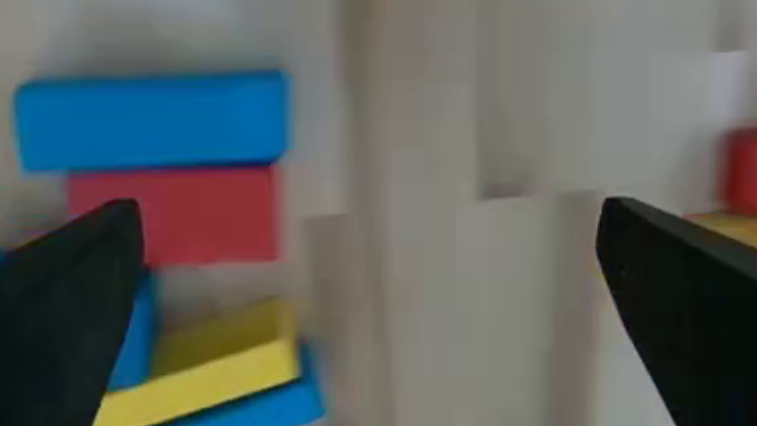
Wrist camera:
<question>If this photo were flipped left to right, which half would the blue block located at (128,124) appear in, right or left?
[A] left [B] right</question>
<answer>B</answer>
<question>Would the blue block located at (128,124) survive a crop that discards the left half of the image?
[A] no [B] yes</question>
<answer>A</answer>
